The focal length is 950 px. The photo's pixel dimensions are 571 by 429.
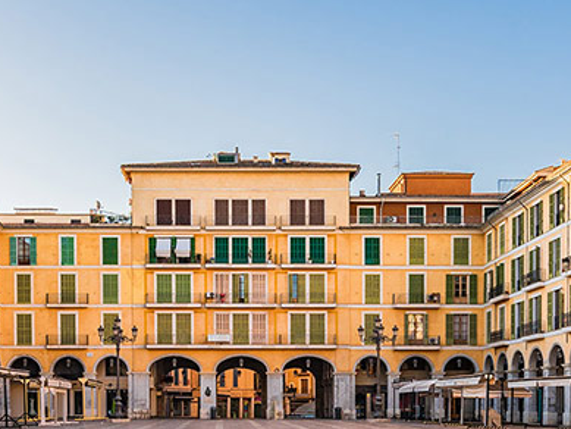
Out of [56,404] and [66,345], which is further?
[66,345]

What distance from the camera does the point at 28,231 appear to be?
66.1 meters

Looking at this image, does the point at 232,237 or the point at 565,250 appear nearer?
the point at 565,250

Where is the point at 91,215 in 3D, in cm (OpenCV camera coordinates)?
(-1533, 7, 7546)

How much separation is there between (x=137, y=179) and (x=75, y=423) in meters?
21.7

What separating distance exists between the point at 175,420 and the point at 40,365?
36.9 feet

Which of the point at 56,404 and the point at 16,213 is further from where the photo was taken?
the point at 16,213

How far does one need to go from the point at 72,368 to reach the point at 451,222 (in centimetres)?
2902

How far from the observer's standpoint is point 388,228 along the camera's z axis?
219ft

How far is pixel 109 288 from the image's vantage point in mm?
65911

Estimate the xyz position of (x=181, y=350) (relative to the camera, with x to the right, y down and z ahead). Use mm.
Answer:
(-7261, 9457, 66043)

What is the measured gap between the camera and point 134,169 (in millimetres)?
67176

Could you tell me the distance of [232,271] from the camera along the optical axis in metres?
66.7

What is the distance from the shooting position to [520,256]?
57.8m

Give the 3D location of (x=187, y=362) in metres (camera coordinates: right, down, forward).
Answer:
(-7.40, 11.10, 71.28)

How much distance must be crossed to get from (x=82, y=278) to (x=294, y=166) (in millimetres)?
16682

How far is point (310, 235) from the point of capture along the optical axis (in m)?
67.0

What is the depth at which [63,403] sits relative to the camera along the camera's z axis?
53.3m

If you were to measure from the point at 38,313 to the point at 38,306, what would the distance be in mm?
507

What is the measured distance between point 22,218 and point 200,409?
21959 millimetres

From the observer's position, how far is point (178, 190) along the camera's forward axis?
6737cm
